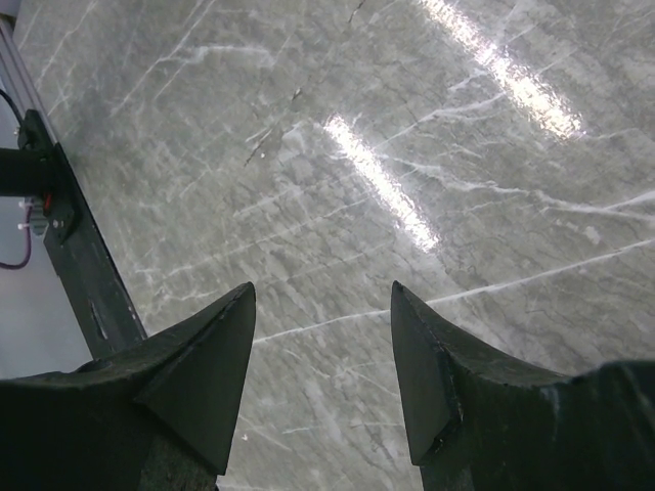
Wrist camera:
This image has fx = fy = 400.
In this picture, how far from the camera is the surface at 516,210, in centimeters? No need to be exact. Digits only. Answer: 22
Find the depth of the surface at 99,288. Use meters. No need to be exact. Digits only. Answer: 0.48
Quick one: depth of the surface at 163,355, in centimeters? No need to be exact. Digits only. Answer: 8
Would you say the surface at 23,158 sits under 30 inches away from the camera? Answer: Yes.
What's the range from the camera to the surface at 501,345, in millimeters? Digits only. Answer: 224
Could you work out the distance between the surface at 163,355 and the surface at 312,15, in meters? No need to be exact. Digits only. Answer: 0.27
